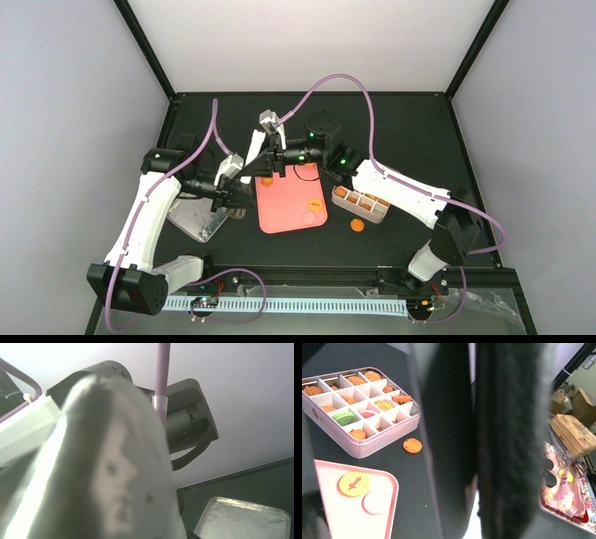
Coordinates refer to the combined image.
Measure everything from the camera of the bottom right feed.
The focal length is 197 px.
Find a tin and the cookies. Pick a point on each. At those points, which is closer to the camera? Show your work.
Tin: at (372, 444), depth ≈ 38.2 cm
Cookies: at (354, 380), depth ≈ 44.5 cm
Depths: 38.2 < 44.5
Closer: tin
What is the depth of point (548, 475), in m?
0.57
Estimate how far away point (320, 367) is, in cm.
48.0
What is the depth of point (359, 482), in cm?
34.9
